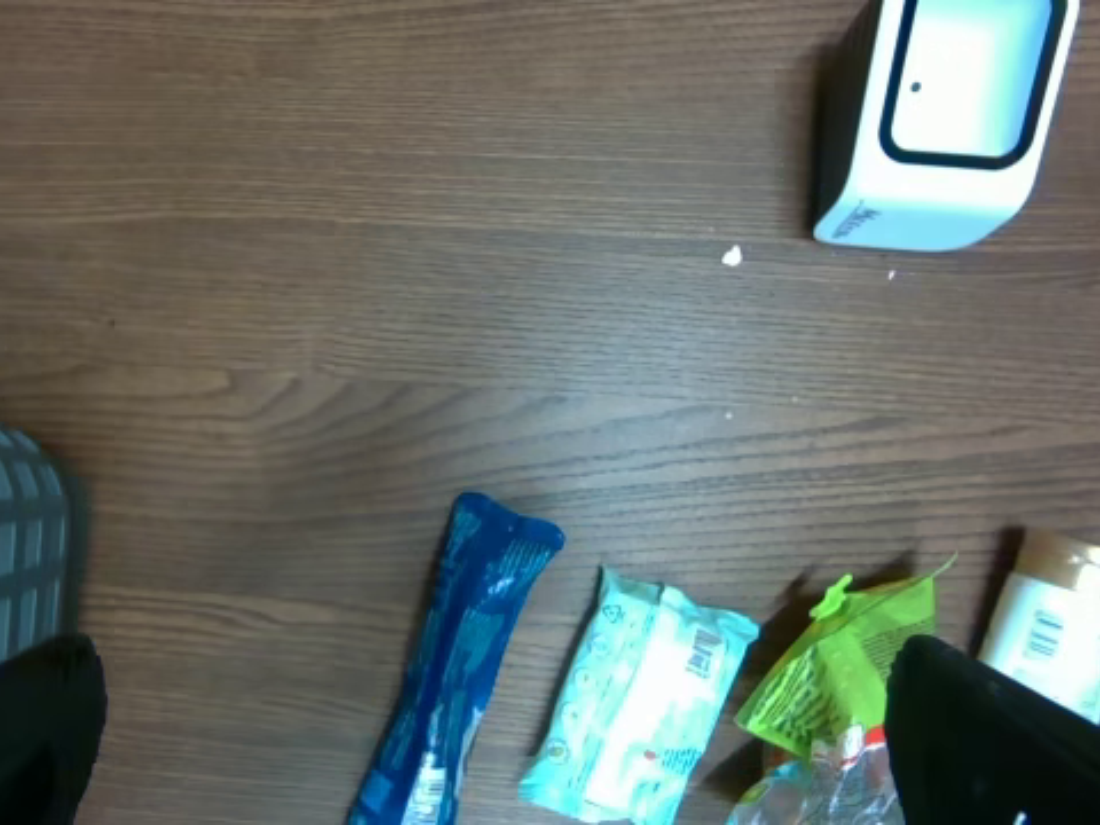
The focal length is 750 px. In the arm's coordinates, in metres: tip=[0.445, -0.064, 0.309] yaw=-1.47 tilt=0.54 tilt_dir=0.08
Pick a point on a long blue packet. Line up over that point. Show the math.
Long blue packet: at (505, 546)
Spot straight below the gripper: (474, 528)
Error right in the image ≈ 0.015 m
Error up in the image ≈ -0.009 m
Image right, in the arm's axes = (cos(yaw), sin(yaw)) = (cos(-1.47), sin(-1.47)) = (0.101, -0.995)
Image up, in the arm's axes = (-sin(yaw), cos(yaw)) = (0.995, 0.101)
Move = error right × image right + error up × image up = 0.015 × (0.101, -0.995) + (-0.009) × (0.995, 0.101) = (-0.007, -0.016) m
Target = tip + move = (0.445, -0.064) + (-0.007, -0.016) = (0.438, -0.080) m
Length of the move = √((-0.007)² + (-0.016)²) = 0.017 m
Lined up to begin with (within 0.02 m)? 0.017 < 0.02, so yes
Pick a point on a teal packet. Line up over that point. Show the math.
Teal packet: at (661, 649)
Spot straight below the gripper: (474, 528)
Error right in the image ≈ 0.093 m
Error up in the image ≈ -0.060 m
Image right, in the arm's axes = (cos(yaw), sin(yaw)) = (cos(-1.47), sin(-1.47)) = (0.101, -0.995)
Image up, in the arm's axes = (-sin(yaw), cos(yaw)) = (0.995, 0.101)
Move = error right × image right + error up × image up = 0.093 × (0.101, -0.995) + (-0.060) × (0.995, 0.101) = (-0.050, -0.099) m
Target = tip + move = (0.445, -0.064) + (-0.050, -0.099) = (0.395, -0.163) m
Length of the move = √((-0.050)² + (-0.099)²) = 0.111 m
Lined up to begin with (within 0.02 m)? 0.111 ≥ 0.02, so no
